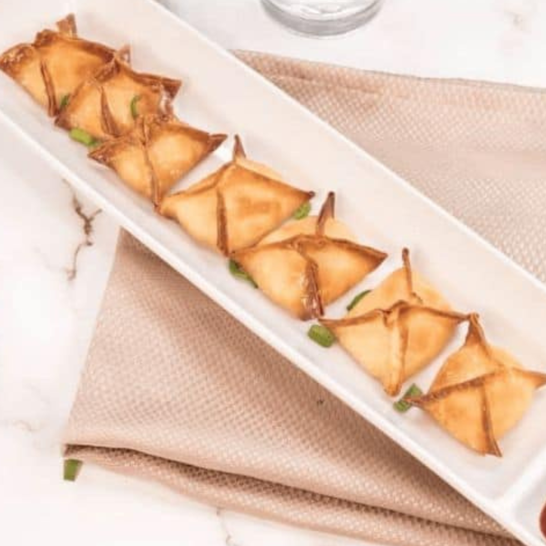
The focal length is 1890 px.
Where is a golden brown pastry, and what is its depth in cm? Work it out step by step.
Position in the image: (309, 262)
Opposite edges: (249, 273), (385, 254)
Span in pixels = sqrt((385 - 249)**2 + (273 - 254)**2) = 137 px
Physical span ~ 5.3 cm
Depth = focal length * physical span / span in pixels = 1890 * 5.3 / 137 = 73.1 cm
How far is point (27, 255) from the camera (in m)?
0.780
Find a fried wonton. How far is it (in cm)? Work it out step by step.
Position in the image: (235, 204)
Opposite edges: (160, 213), (312, 192)
Span in pixels = sqrt((312 - 160)**2 + (213 - 192)**2) = 153 px
Physical span ~ 6.1 cm
Depth = focal length * physical span / span in pixels = 1890 * 6.1 / 153 = 75.4 cm
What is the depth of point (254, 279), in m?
0.731
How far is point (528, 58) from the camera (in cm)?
84.1
